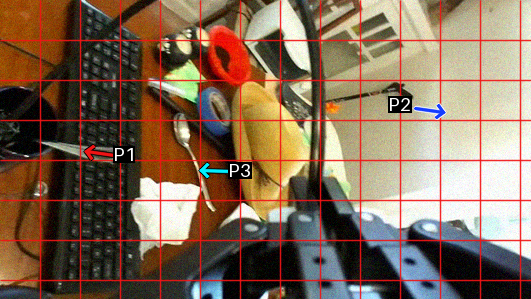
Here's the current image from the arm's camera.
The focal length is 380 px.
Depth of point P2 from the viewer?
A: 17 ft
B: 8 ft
B
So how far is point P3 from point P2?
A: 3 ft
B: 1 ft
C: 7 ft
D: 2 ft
C
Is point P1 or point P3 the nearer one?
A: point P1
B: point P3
A
